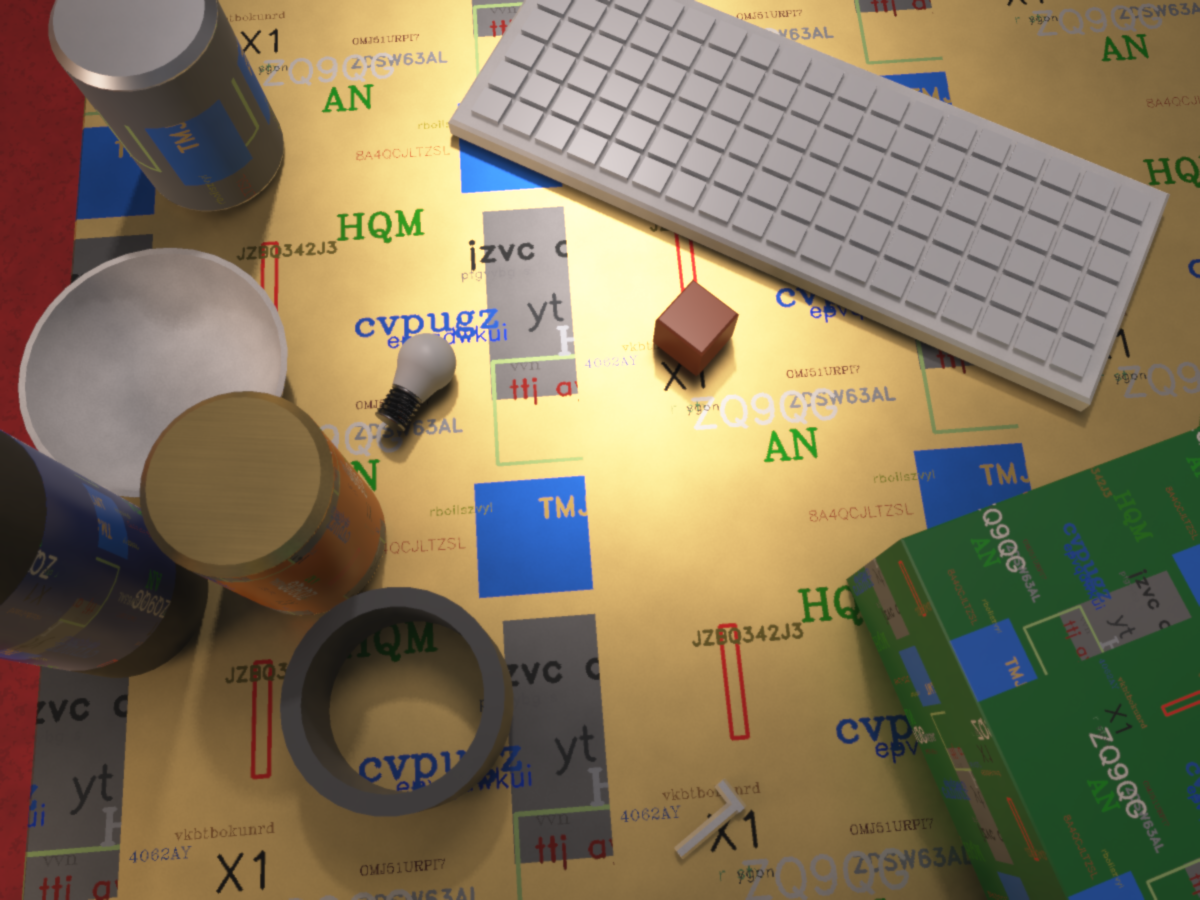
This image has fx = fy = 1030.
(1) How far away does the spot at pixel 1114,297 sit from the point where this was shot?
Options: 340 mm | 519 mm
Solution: 519 mm
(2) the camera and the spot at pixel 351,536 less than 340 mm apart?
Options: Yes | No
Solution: No
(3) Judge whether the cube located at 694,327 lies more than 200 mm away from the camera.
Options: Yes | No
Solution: Yes
